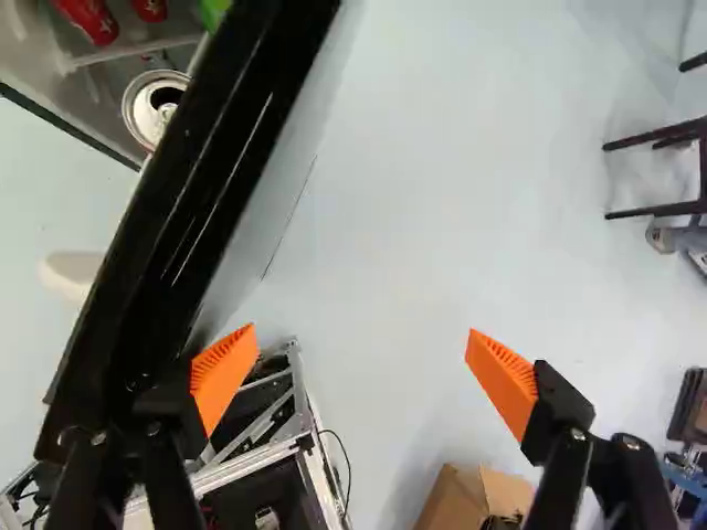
What's the range from the camera to the spot at pixel (302, 224) in m? Answer: 0.905 m or so.
What distance is the spot at pixel (394, 221) from the camera at in m? Answer: Somewhere near 1.007 m.
Estimate how far from the lens the spot at pixel (103, 479) is. Give it in m. Answer: That's 0.088 m.
does the spot at pixel (396, 488) exceed 1.6 m in distance from the camera
(Y/N) Answer: N.
